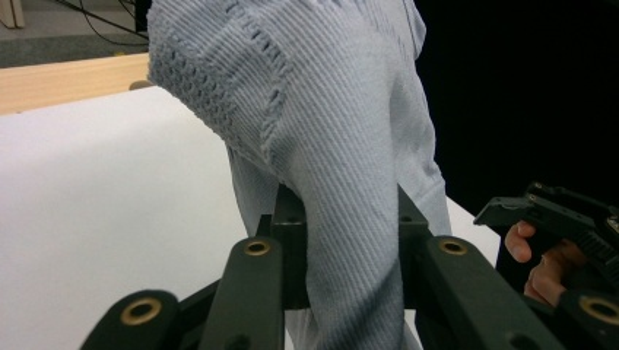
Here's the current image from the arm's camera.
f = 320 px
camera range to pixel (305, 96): 3.0 inches
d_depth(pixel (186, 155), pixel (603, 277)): 5.3 inches
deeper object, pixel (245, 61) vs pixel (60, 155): pixel (60, 155)
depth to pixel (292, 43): 3.0 inches
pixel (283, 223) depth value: 3.2 inches
